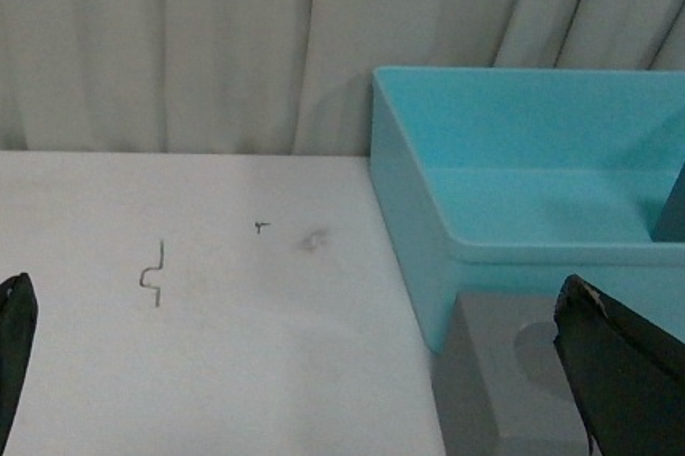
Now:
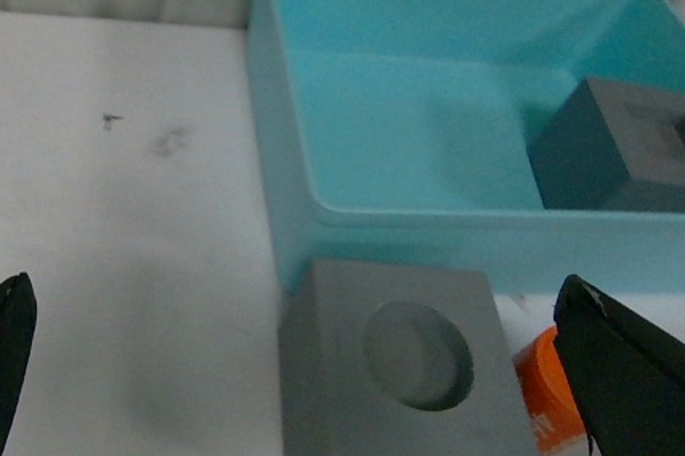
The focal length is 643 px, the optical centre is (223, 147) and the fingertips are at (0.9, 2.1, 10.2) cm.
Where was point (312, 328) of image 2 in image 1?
[466, 347]
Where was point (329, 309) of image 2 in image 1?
[479, 328]
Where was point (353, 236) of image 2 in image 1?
[492, 276]
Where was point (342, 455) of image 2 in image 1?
[509, 451]
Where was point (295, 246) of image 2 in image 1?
[439, 295]
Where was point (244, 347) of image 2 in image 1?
[402, 400]
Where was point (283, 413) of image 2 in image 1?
[447, 453]
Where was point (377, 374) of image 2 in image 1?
[532, 377]
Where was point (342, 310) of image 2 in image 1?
[491, 329]
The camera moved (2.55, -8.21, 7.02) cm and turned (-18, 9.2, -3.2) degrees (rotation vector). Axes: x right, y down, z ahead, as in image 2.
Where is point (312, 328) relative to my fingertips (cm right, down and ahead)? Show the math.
Same point in image 1: (466, 347)
Lens distortion: small
With the camera's turn undone = (466, 347) rotated by (18, -9.2, 3.2) degrees = (340, 144)
Disparity in y = 144 − 328 = -184 px
Pixels from centre = 144 − 147 = -3 px
Depth = (focal length × move down − pixels from centre × move ahead) ÷ disparity = (643 × (-8.21) − (-3) × 7.02) ÷ (-184) = (-5279.03 − (-21.06)) ÷ (-184) = -5257.97 ÷ (-184) = 28.6 cm
Right of the camera = (x − centre x) × depth ÷ focal length = (312 − 223) × 28.6 ÷ 643 = 4.0 cm
Down from the camera = (y − centre y) × depth ÷ focal length = (328 − 147) × 28.6 ÷ 643 = 8.1 cm
From the fingertips = (right, down, depth) − fingertips = (4.0, 8.1, 28.6) − (0.9, 2.1, 10.2) = (3.1, 6.0, 18.4) cm
If I closed now, would that point be between the fingertips? no
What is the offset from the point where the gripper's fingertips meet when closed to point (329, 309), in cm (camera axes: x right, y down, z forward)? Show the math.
Same point in image 1: (479, 328)
Lens distortion: small
With the camera's turn undone = (479, 328) rotated by (18, -9.2, 3.2) degrees = (354, 128)
Disparity in y = 128 − 309 = -181 px
Pixels from centre = 128 − 147 = -19 px
Depth = (focal length × move down − pixels from centre × move ahead) ÷ disparity = (643 × (-8.21) − (-19) × 7.02) ÷ (-181) = (-5279.03 − (-133.38)) ÷ (-181) = -5145.65 ÷ (-181) = 28.4 cm
Right of the camera = (x − centre x) × depth ÷ focal length = (329 − 223) × 28.4 ÷ 643 = 4.7 cm
Down from the camera = (y − centre y) × depth ÷ focal length = (309 − 147) × 28.4 ÷ 643 = 7.2 cm
From the fingertips = (right, down, depth) − fingertips = (4.7, 7.2, 28.4) − (0.9, 2.1, 10.2) = (3.8, 5.1, 18.2) cm
If I closed now, would that point be between the fingertips? no
